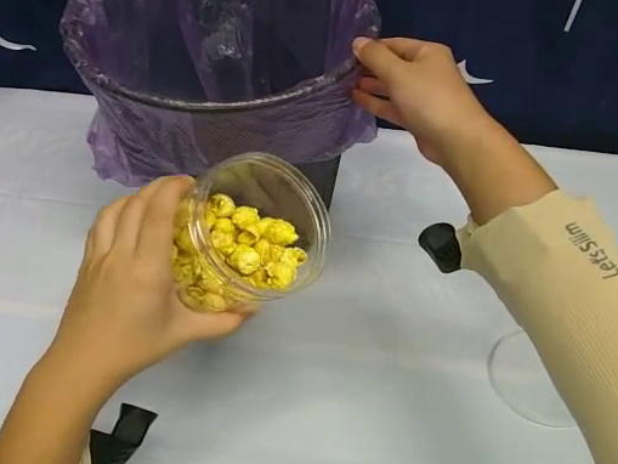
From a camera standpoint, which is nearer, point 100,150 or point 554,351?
point 554,351

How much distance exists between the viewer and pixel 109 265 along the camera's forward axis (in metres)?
0.318

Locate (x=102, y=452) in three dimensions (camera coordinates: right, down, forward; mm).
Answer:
(-132, 157, 372)

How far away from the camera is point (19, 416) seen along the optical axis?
315 millimetres

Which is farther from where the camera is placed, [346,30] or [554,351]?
[346,30]

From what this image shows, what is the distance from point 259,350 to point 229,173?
211 millimetres

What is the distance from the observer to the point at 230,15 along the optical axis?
0.532 meters

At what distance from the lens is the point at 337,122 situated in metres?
0.450

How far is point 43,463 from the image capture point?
31.2 cm

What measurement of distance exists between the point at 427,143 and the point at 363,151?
0.354 metres

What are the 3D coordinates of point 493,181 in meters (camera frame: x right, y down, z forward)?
(0.103, -0.032, 0.327)

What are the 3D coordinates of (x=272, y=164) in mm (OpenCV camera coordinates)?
(-23, -47, 358)

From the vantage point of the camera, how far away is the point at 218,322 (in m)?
0.348

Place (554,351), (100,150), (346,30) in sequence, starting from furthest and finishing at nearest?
(100,150), (346,30), (554,351)

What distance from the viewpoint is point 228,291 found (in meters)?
0.376

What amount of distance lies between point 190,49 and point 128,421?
36.8 cm

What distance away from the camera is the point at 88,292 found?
32.3cm

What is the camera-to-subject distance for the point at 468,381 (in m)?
0.531

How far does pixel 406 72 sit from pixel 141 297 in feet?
0.719

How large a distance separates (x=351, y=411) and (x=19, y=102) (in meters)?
0.602

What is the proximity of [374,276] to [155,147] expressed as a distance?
279 mm

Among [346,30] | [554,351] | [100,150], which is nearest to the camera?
[554,351]
